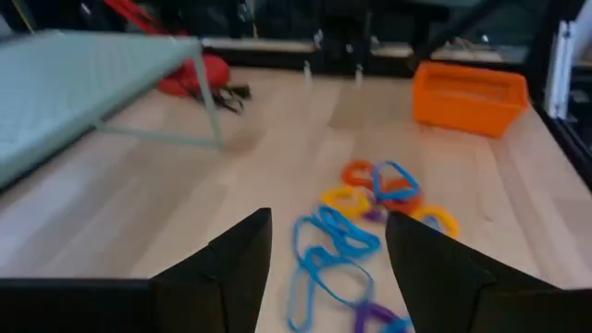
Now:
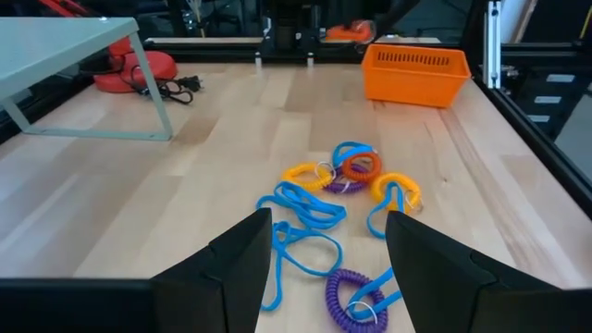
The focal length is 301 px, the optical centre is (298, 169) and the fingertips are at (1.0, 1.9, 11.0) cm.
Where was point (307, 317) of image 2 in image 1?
out of view
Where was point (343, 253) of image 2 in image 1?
[374, 285]
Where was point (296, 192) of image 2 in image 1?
[333, 217]
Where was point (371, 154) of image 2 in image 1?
[412, 182]
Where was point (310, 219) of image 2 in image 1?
[344, 246]
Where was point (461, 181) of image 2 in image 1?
[505, 223]
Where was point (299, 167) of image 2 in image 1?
[338, 191]
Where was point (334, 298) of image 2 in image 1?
[361, 328]
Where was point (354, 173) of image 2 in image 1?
[393, 202]
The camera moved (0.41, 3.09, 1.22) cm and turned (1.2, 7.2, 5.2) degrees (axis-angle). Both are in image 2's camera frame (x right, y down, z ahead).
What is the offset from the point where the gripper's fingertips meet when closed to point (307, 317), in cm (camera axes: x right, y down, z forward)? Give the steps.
In image 1: out of view, so can't triangulate
Depth ≈ 21.2 cm
Right of the camera = (x - centre x) × depth / focal length = (307 - 298) × 21.2 / 301 = 0.6 cm
Down from the camera = (y - centre y) × depth / focal length = (317 - 169) × 21.2 / 301 = 10.4 cm
From the fingertips = (right, down, depth) - fingertips = (0.6, 10.4, 21.2) - (1.0, 1.9, 11.0) = (-0.4, 8.5, 10.2) cm
Is that point where the fingertips would close? no
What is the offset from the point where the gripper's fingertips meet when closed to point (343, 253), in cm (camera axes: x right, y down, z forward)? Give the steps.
In image 1: (374, 285)
Lens distortion: small
With the camera's turn undone = (374, 285) rotated by (-1.2, -7.2, -5.2) degrees = (345, 284)
Parallax in y = 284 - 253 = 31 px
Pixels from centre = 284 - 169 = 115 px
Depth = (focal length × move down - pixels from centre × move ahead) / parallax = (301 × 3.09 - 115 × 1.22) / 31 = (930.09 - 140.3) / 31 = 789.79 / 31 = 25.5 cm
Right of the camera = (x - centre x) × depth / focal length = (343 - 298) × 25.5 / 301 = 3.8 cm
Down from the camera = (y - centre y) × depth / focal length = (253 - 169) × 25.5 / 301 = 7.1 cm
From the fingertips = (right, down, depth) - fingertips = (3.8, 7.1, 25.5) - (1.0, 1.9, 11.0) = (2.8, 5.2, 14.5) cm
Is that point where the fingertips would close? no
